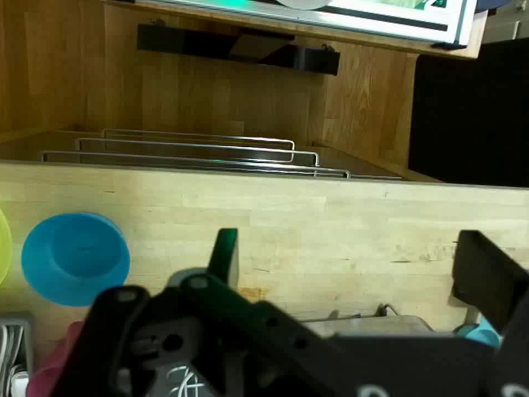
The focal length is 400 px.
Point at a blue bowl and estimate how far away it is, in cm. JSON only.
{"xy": [76, 250], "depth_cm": 52.0}
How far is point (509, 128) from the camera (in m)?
1.14
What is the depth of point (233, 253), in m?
0.14
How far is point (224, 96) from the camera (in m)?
1.37
